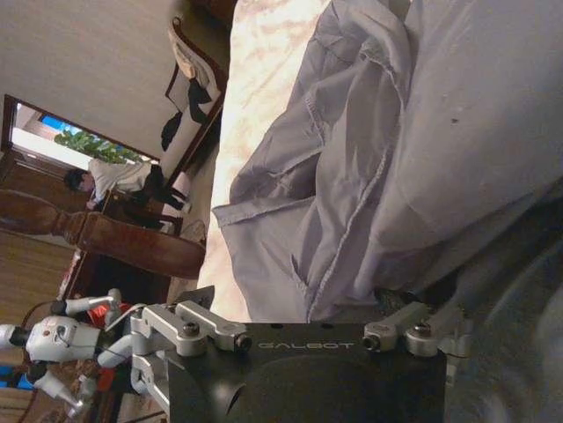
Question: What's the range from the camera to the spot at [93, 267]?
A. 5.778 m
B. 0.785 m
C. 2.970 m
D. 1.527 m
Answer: C

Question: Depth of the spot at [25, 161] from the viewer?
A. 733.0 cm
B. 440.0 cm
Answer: B

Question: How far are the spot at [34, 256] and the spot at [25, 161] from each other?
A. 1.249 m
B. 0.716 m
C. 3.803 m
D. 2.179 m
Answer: A

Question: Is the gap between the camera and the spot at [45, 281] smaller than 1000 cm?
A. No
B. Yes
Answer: B

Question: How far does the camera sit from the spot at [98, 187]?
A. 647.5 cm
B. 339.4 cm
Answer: B

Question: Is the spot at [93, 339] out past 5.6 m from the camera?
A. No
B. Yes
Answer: A

